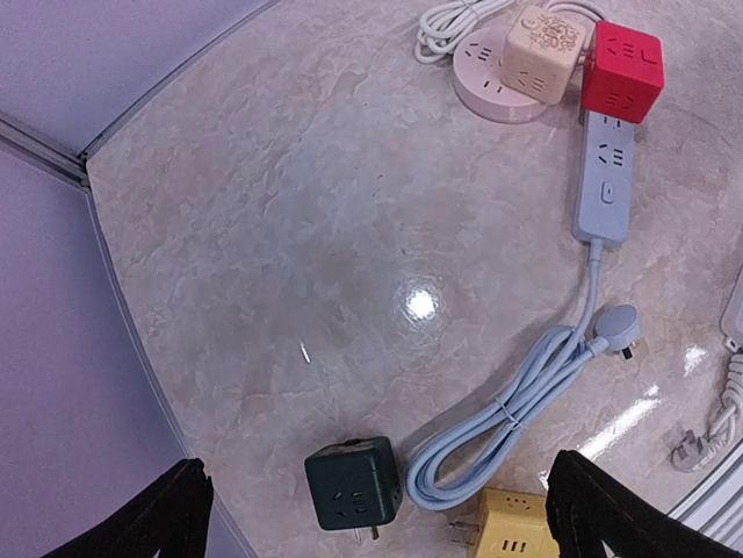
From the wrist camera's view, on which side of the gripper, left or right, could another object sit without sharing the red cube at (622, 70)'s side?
Left
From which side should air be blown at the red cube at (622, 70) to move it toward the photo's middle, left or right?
Right
